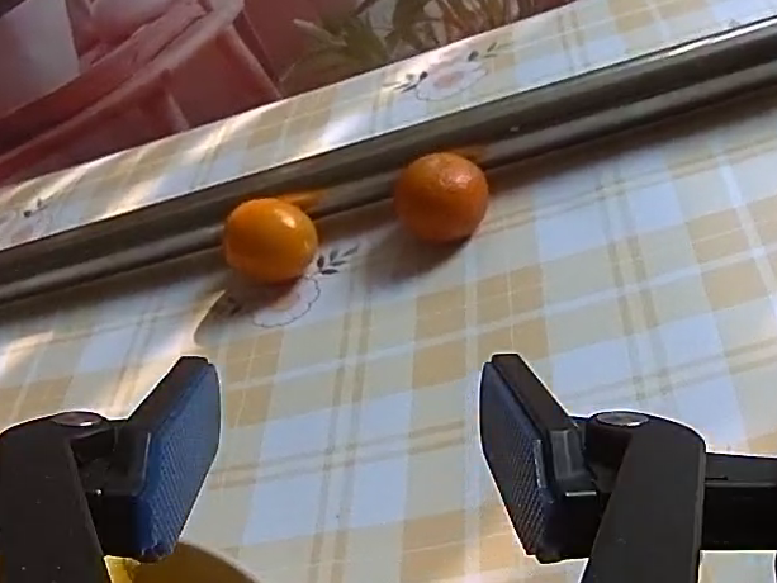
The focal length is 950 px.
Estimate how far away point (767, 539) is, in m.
0.087
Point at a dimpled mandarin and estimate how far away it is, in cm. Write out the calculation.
Pixel: (266, 237)
Edge pixels: (222, 241), (317, 241)
Size in the image = 317 − 222 = 95 px
Actual size ≈ 4.0 cm
Depth = focal length × actual size / size in the image = 950 × 4.0 / 95 = 40.0 cm
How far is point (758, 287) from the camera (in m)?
0.289
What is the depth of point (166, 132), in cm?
86.7
